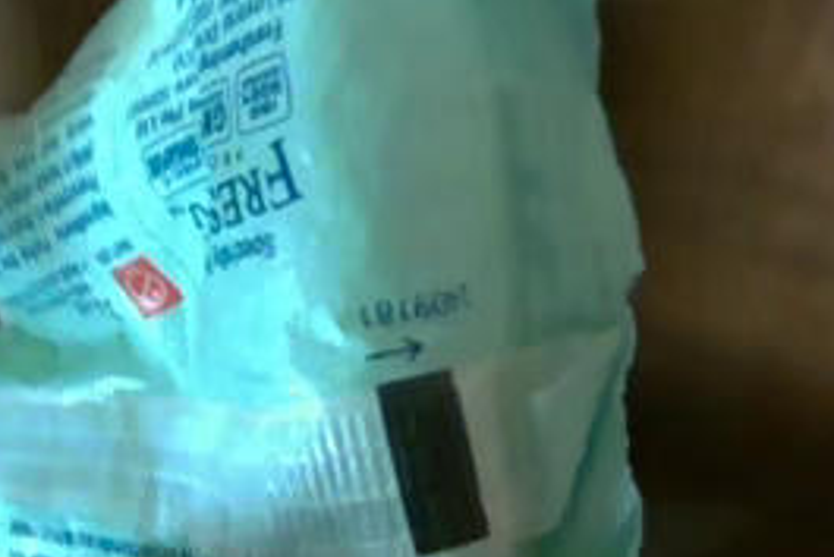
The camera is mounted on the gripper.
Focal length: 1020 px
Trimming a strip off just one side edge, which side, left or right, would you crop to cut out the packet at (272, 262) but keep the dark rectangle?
left
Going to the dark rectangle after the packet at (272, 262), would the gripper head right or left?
right
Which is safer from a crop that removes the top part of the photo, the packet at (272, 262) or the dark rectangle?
the dark rectangle
